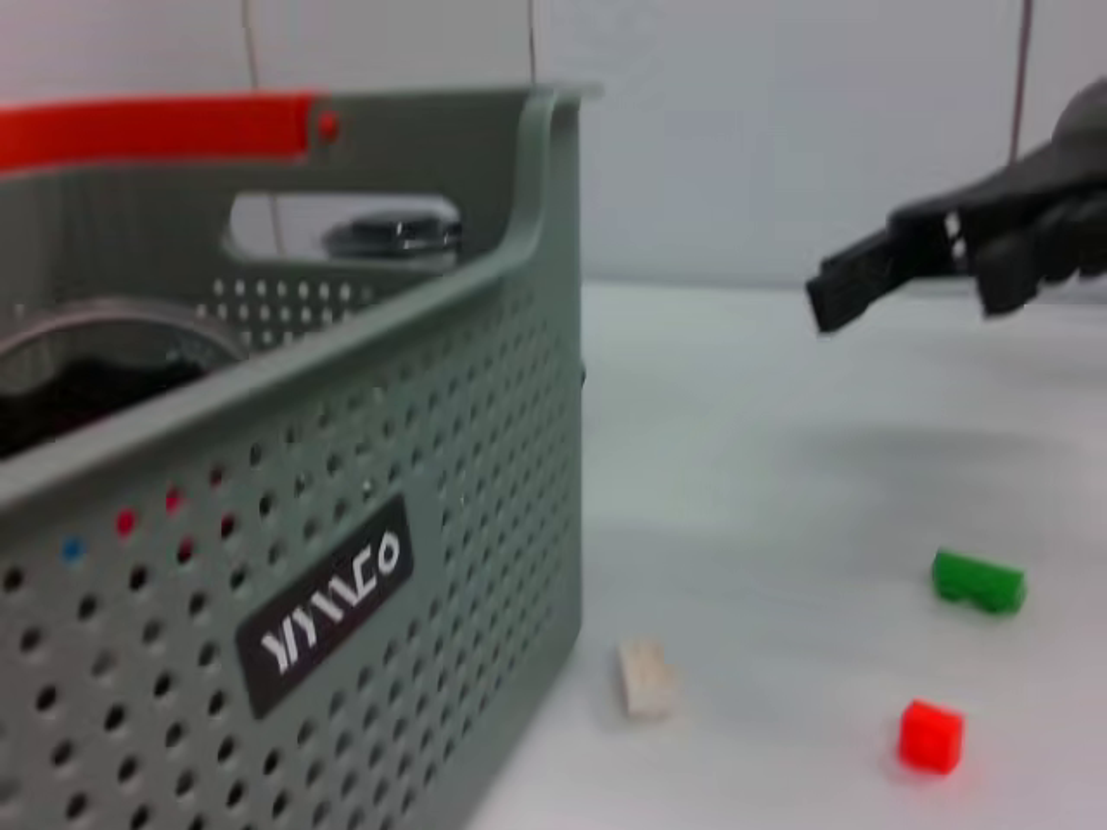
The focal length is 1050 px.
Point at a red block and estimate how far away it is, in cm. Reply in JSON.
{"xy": [931, 730], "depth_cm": 31.8}
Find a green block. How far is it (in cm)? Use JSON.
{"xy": [981, 583], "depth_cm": 39.9}
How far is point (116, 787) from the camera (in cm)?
17.8
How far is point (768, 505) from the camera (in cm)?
49.9
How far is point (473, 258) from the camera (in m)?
0.39
